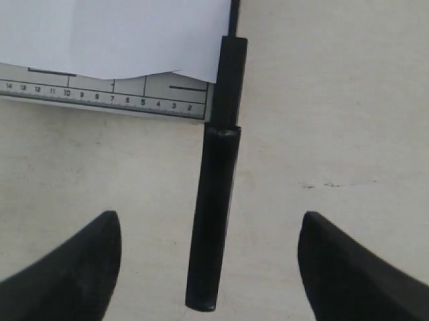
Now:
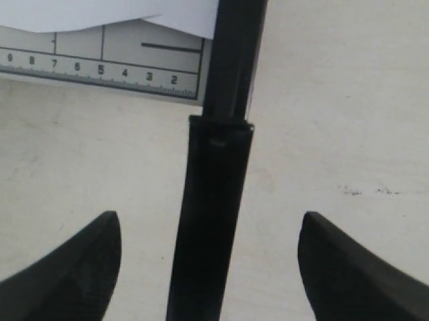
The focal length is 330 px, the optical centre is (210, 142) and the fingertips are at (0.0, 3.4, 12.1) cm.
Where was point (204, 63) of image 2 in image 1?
[209, 97]
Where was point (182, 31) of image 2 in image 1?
[196, 79]
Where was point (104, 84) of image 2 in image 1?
[144, 111]
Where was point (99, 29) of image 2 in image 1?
[143, 78]
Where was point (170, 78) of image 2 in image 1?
[187, 107]
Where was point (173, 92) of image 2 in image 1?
[189, 115]
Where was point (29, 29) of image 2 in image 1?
[97, 76]
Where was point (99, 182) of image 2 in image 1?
[128, 186]
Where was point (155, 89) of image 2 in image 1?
[177, 113]
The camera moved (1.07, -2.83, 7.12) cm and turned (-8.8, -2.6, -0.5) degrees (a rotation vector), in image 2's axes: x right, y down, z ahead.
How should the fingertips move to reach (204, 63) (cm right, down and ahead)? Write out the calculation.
Same point in image 1: (209, 97)
Lens distortion: small
Corrected for the turn = (209, 97) rotated by (8.8, 2.6, 0.5) degrees = (225, 44)
Disparity in x = 225 − 204 = 21 px
Pixels from centre = 225 − 210 = 15 px
Depth = (focal length × move right − pixels from centre × move ahead) / disparity = (330 × 1.07 − 15 × 7.12) / 21 = (353.1 − 106.8) / 21 = 246.3 / 21 = 11.7 cm
Right of the camera = (x − centre x) × depth / focal length = (204 − 210) × 11.7 / 330 = -0.2 cm
Down from the camera = (y − centre y) × depth / focal length = (63 − 142) × 11.7 / 330 = -2.8 cm
Offset = (right, down, depth) − fingertips = (-0.2, -2.8, 11.7) − (0.0, 3.4, 12.1) = (-0.2, -6.2, -0.4) cm
Would the fingertips close on that exact spot? no
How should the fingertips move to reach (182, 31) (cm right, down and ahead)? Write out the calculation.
Same point in image 1: (196, 79)
Lens distortion: small
Corrected for the turn = (196, 79) rotated by (8.8, 2.6, 0.5) degrees = (212, 24)
Disparity in x = 212 − 182 = 30 px
Pixels from centre = 212 − 210 = 2 px
Depth = (focal length × move right − pixels from centre × move ahead) / disparity = (330 × 1.07 − 2 × 7.12) / 30 = (353.1 − 14.24) / 30 = 338.86 / 30 = 11.3 cm
Right of the camera = (x − centre x) × depth / focal length = (182 − 210) × 11.3 / 330 = -1.0 cm
Down from the camera = (y − centre y) × depth / focal length = (31 − 142) × 11.3 / 330 = -3.8 cm
Offset = (right, down, depth) − fingertips = (-1.0, -3.8, 11.3) − (0.0, 3.4, 12.1) = (-1.0, -7.2, -0.8) cm
Would the fingertips close on that exact spot? no
